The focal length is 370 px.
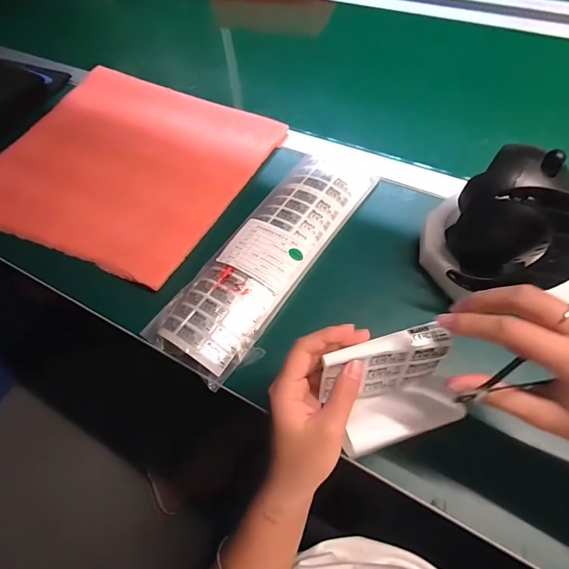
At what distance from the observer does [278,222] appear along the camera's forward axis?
1.517 ft

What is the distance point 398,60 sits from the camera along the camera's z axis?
87.6cm

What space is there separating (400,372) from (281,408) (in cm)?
10.7

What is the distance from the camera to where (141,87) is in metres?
0.642

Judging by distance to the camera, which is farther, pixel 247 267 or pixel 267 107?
pixel 267 107

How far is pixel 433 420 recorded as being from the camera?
1.011 ft

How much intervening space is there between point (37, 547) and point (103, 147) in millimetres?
1401

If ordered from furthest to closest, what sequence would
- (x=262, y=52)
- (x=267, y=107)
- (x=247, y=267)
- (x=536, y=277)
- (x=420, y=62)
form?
1. (x=267, y=107)
2. (x=262, y=52)
3. (x=420, y=62)
4. (x=247, y=267)
5. (x=536, y=277)

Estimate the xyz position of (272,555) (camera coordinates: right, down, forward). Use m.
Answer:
(-0.009, 0.209, 0.283)

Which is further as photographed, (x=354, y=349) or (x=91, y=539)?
(x=91, y=539)

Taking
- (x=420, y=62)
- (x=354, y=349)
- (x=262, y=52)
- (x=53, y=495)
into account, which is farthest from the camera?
(x=53, y=495)

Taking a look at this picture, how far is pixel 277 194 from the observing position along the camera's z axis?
497 millimetres

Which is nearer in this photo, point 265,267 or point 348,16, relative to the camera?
point 265,267

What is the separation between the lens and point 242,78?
1.121 metres

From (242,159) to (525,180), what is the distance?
1.216ft

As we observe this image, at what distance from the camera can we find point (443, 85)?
853 mm

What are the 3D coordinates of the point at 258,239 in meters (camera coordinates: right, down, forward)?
(-0.032, -0.056, 0.450)

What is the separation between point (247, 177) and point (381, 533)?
500 millimetres

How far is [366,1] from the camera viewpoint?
0.823 m

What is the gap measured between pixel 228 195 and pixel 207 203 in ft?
0.103

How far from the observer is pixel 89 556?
135.2 cm

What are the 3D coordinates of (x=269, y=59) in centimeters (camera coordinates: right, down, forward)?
(-4.3, -65.0, 106.4)

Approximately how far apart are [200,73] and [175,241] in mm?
877
